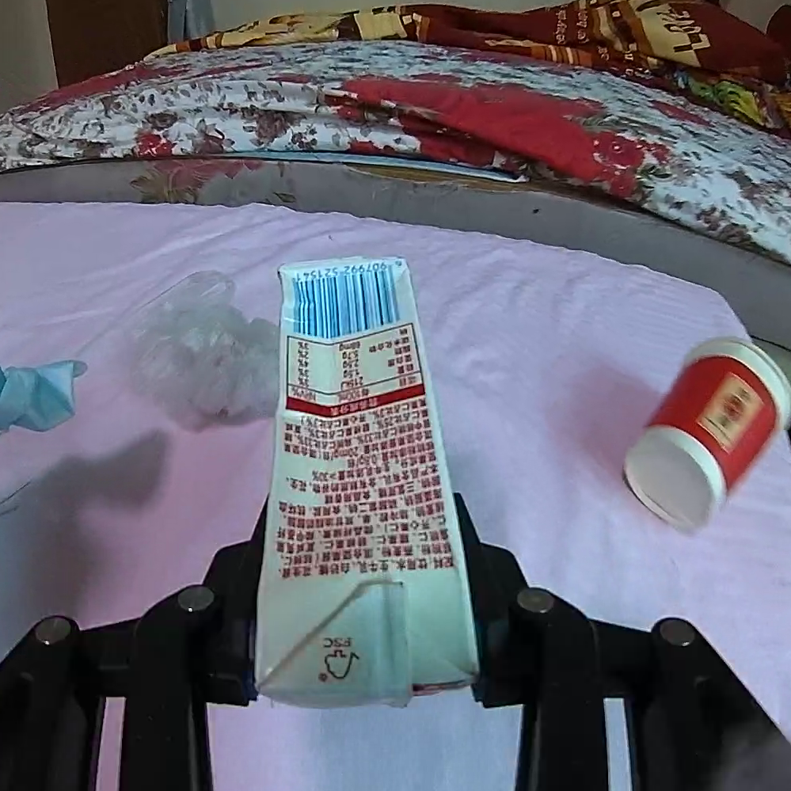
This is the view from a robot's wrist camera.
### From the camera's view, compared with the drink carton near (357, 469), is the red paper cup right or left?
Right.

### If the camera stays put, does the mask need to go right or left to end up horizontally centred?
Right.

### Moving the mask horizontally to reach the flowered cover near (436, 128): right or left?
Right.

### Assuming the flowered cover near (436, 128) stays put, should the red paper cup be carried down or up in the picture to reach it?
Up.

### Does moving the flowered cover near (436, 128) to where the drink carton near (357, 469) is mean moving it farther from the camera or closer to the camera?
Closer.

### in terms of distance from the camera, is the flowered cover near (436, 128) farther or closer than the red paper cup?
Farther.

